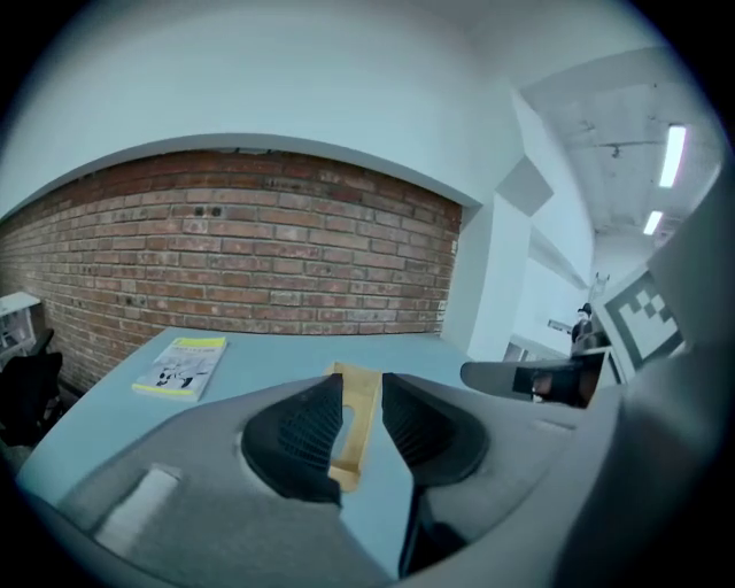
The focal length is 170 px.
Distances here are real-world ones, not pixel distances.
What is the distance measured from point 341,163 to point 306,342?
0.692 m

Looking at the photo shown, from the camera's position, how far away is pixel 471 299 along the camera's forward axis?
742mm

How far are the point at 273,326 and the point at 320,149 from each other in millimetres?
649

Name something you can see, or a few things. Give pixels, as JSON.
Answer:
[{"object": "book", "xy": [182, 364]}, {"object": "holder", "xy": [353, 443]}]

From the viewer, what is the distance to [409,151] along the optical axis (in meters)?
0.509

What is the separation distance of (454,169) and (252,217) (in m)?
0.803

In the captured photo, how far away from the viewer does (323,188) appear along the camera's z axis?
576 millimetres

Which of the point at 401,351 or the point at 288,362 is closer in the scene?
the point at 288,362

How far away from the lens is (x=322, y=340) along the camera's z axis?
2.115 feet

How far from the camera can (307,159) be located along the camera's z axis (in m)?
0.530

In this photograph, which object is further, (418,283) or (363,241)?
(418,283)

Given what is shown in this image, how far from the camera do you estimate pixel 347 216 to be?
628 mm

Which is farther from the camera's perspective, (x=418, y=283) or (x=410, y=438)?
(x=418, y=283)

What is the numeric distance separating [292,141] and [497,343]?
1.298m

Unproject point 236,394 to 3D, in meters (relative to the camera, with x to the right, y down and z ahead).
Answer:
(-0.295, 0.238, 0.309)

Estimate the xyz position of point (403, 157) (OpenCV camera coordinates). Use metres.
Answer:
(0.135, -0.463, 0.509)

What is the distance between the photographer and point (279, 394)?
7.3 centimetres

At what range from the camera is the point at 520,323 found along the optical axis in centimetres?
127.3
